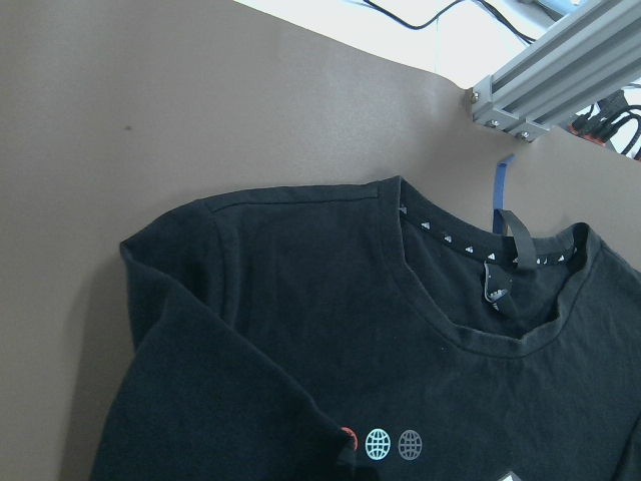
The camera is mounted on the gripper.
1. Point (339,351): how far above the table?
Its height is 0.0 in.
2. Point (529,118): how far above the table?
It's 1.1 in up.
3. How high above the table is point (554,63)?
It's 3.2 in up.
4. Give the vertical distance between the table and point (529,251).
It's 0.6 in up.
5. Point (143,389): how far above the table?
It's 1.7 in up.
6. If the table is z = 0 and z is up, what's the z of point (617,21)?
Its height is 5.0 in.
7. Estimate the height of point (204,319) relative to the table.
It's 1.9 in up.
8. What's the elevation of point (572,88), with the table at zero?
It's 2.8 in up.
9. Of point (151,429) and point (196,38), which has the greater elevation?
Point (151,429) is higher.
